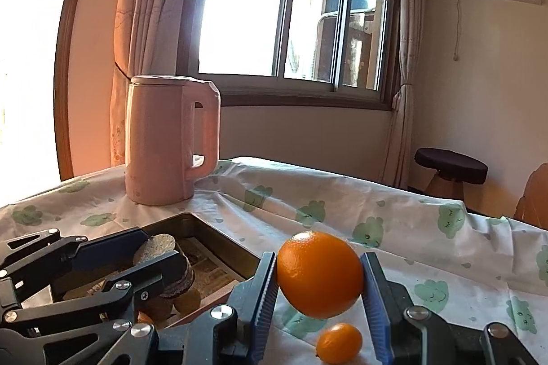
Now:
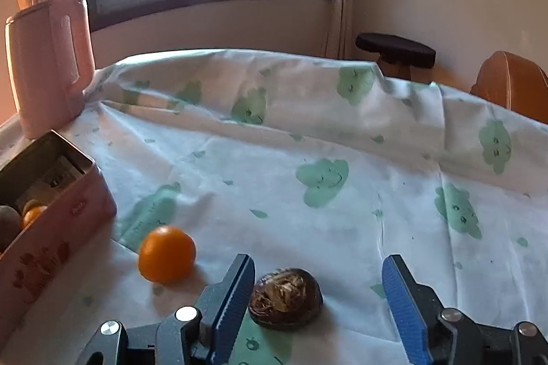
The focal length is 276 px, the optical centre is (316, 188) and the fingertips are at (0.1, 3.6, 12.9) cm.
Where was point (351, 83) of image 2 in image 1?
[447, 220]
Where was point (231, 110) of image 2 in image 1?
[352, 232]
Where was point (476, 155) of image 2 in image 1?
[534, 274]
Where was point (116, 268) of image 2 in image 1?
[285, 350]
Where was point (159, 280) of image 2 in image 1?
[330, 362]
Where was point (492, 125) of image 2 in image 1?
[545, 250]
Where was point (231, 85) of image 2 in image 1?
[352, 211]
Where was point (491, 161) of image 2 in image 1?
[544, 278]
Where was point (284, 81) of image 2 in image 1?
[397, 214]
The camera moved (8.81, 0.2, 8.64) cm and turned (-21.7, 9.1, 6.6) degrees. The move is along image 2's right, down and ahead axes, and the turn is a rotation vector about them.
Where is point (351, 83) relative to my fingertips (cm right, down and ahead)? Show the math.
Same point in image 1: (447, 220)
Lens distortion: too large to triangulate
Depth by eye ≈ 29.5 cm
Right of the camera ≈ 3.9 cm
Down from the camera ≈ -11.9 cm
From the fingertips = (right, down, depth) - fingertips = (3.9, -11.9, 29.5) - (0.1, 3.6, 12.9) = (3.8, -15.5, 16.6) cm
Between the fingers? no
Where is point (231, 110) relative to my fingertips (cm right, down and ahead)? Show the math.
Same point in image 1: (352, 232)
Lens distortion: too large to triangulate
Depth by eye ≈ 30.6 cm
Right of the camera ≈ -10.1 cm
Down from the camera ≈ -9.3 cm
From the fingertips = (right, down, depth) - fingertips = (-10.1, -9.3, 30.6) - (0.1, 3.6, 12.9) = (-10.2, -12.9, 17.7) cm
Between the fingers? no
